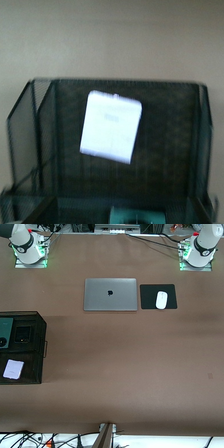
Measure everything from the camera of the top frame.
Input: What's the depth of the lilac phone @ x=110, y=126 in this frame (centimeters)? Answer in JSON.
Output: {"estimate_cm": 33.5}
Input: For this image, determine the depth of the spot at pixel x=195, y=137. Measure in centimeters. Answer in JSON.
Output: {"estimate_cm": 35.2}
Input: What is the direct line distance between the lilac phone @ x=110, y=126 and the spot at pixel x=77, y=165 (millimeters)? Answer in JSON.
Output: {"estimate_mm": 119}
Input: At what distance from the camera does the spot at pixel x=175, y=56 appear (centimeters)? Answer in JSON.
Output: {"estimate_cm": 35.2}
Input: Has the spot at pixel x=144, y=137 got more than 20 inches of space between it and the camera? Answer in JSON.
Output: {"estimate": false}
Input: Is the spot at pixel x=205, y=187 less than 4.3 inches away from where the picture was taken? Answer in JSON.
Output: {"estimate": false}
